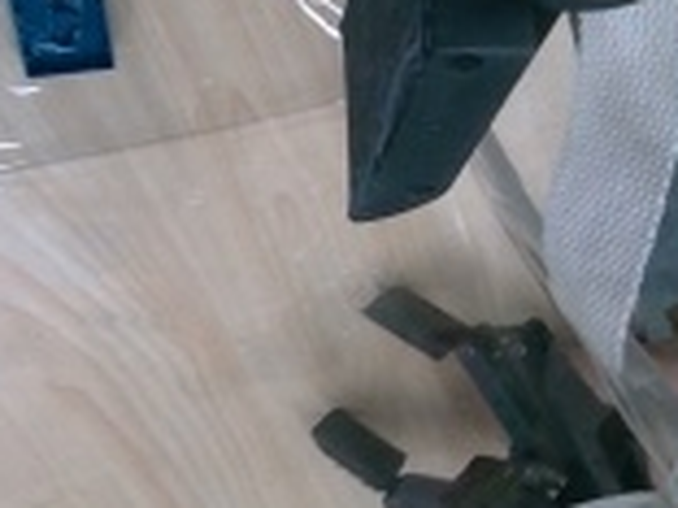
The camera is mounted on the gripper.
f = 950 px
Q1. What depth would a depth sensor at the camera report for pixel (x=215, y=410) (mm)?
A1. around 438 mm

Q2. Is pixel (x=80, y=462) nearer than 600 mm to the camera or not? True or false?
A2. true

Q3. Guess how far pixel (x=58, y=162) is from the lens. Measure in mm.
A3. around 351 mm

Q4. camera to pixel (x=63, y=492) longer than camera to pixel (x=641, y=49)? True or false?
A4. true

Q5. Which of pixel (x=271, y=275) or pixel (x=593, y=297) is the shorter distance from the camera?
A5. pixel (x=593, y=297)

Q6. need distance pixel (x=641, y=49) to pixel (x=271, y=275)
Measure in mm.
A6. around 225 mm

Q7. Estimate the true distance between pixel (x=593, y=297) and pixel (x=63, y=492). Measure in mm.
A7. around 323 mm

